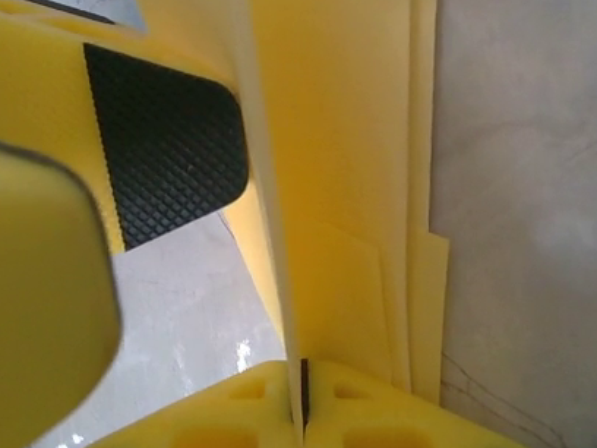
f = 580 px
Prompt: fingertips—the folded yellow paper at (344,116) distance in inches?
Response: About 1.8 inches.

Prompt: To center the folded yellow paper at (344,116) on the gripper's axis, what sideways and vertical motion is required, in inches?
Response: 0.2 inches to the right, then 1.7 inches up.

